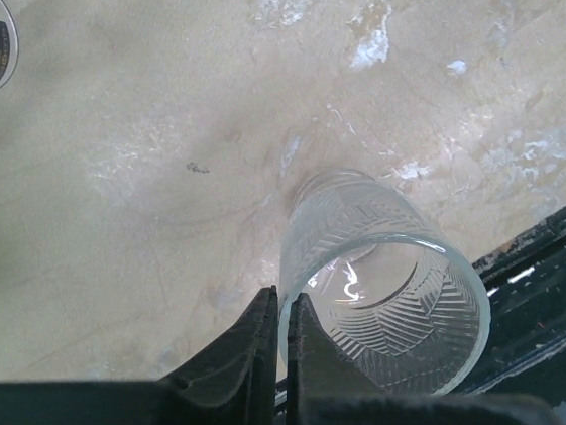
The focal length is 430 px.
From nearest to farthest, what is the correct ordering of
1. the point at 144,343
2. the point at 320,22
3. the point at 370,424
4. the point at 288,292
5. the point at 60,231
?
the point at 370,424
the point at 288,292
the point at 320,22
the point at 60,231
the point at 144,343

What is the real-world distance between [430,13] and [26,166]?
0.225 m

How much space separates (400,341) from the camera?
0.539 feet

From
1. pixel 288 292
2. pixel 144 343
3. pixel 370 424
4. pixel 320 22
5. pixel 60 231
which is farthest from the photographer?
pixel 144 343

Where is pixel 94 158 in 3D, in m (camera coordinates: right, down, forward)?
(-0.099, -0.028, 0.236)

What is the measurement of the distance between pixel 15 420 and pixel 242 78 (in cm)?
21.2

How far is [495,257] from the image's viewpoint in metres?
0.262

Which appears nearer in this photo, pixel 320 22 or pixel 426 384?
pixel 426 384

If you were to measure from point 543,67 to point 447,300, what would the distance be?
0.158 m

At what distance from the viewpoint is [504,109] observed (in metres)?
0.235

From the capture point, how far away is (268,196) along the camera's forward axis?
0.245 m

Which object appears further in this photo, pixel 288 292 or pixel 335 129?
pixel 335 129

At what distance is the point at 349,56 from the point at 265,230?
0.343 ft

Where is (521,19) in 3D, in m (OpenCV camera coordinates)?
(0.125, -0.101, 0.222)

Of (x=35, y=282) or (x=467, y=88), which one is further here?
(x=35, y=282)

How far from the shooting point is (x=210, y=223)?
24.8 cm

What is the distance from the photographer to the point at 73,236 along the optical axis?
0.812ft

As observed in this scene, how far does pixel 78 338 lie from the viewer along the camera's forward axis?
0.871 feet

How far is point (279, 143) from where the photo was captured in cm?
23.7

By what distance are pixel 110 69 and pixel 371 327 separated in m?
0.178

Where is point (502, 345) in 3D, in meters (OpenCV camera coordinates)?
(0.149, 0.090, 0.280)

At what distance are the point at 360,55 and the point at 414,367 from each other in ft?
0.512

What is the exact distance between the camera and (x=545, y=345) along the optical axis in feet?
0.922
